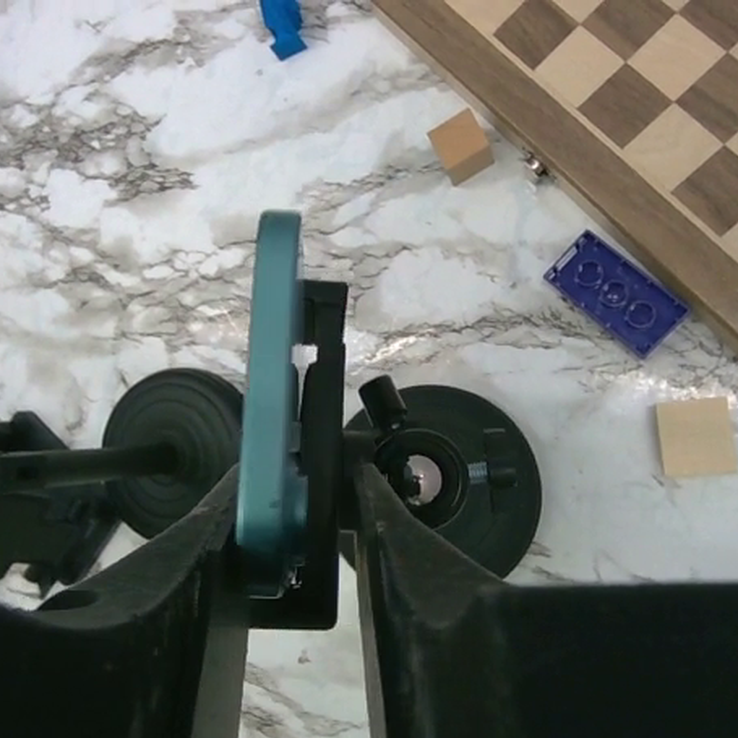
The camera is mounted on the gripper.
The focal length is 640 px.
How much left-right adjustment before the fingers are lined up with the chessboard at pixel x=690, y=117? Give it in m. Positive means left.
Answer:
-0.174
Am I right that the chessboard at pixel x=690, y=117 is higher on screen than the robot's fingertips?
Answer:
yes
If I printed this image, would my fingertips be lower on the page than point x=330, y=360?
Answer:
yes
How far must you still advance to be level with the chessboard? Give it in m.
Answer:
0.203
